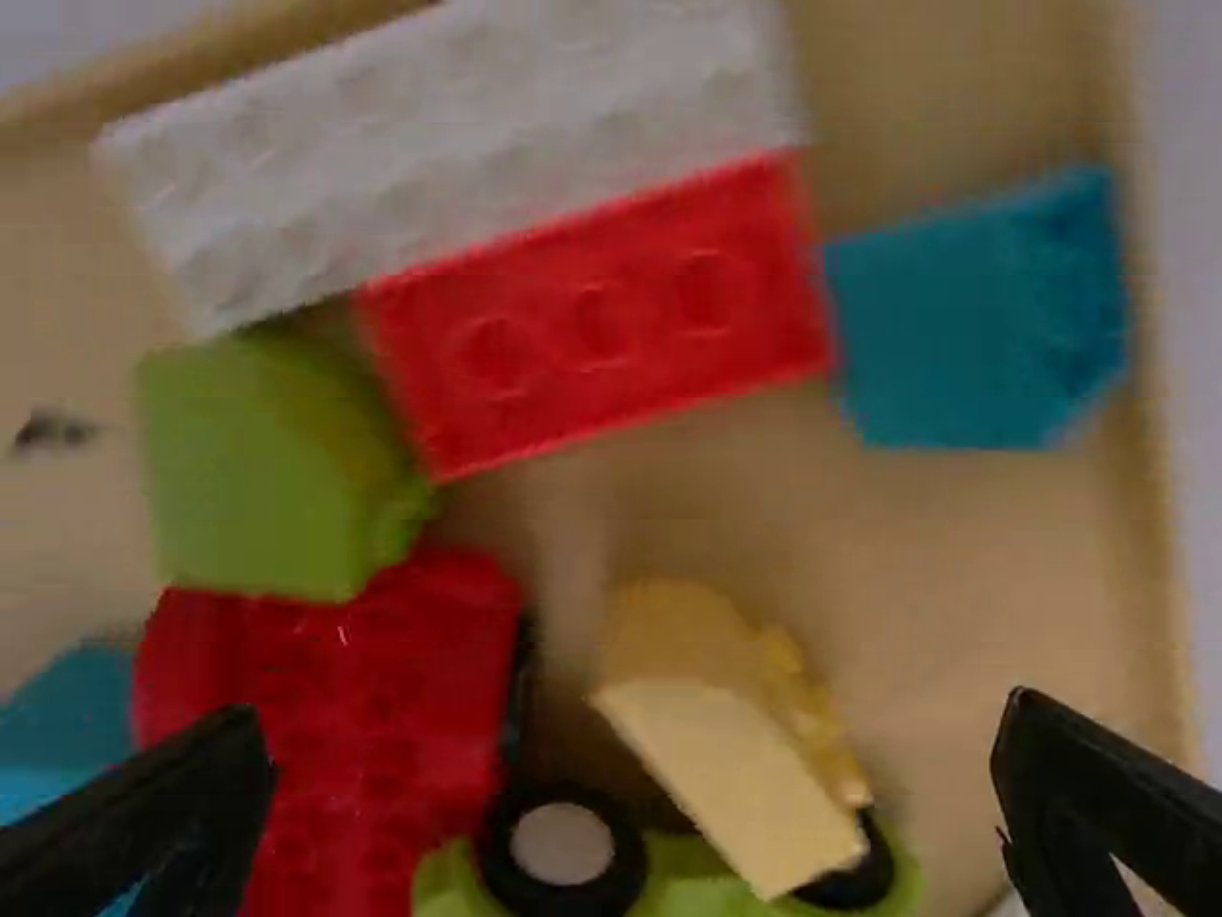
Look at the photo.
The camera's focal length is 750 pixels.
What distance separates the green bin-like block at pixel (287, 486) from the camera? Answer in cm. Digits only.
10.4
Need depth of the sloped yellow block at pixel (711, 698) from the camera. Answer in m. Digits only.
0.113
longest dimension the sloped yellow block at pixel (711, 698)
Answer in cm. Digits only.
5.9
